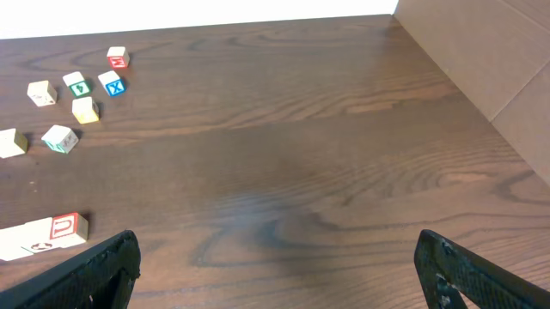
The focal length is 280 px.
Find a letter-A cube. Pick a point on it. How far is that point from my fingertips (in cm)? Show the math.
Where the fingertips would meet: at (271, 255), depth ≈ 9.5 cm
Letter-A cube: at (60, 138), depth ≈ 42.2 cm
Forward = object depth - fingertip depth = 42.2 - 9.5 = 32.7 cm
Right of the fingertips ≈ -32.4 cm
Down from the fingertips ≈ -5.7 cm
Straight-line distance = √(forward² + right² + down²) = √(32.7² + (-32.4)² + (-5.7)²) = 46.4 cm
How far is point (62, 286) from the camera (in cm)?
6.3
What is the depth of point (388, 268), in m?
0.364
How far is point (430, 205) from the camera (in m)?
0.424
